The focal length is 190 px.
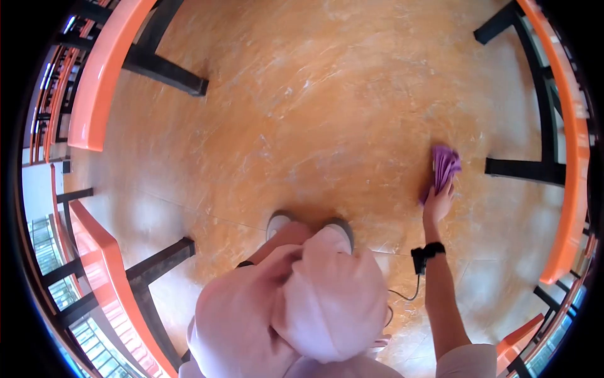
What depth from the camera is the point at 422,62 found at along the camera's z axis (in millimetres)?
441

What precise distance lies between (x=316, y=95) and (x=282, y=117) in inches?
4.45

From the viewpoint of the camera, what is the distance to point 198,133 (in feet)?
1.776

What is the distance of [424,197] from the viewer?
494 millimetres

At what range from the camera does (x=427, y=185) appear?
0.488 meters

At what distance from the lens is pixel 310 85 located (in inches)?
19.17

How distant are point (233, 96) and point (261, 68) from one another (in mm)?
121

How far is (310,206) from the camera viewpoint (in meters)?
0.526

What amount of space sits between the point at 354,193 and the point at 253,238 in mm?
328

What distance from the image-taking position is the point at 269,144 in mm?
523

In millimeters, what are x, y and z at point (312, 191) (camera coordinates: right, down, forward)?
(12, 5, 523)

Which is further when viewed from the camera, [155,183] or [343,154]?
[155,183]

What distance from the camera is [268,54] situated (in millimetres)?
488

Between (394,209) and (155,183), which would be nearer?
(394,209)

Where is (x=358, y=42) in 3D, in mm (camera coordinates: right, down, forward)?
(155, -452, 454)

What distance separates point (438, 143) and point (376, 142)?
0.675ft

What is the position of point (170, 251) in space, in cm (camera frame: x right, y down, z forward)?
(-45.4, 20.2, 49.6)

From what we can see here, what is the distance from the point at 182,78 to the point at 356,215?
0.648 metres

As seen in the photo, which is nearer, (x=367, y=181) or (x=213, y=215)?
(x=367, y=181)

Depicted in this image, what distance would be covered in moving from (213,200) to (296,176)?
0.931ft

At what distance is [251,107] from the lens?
514 millimetres
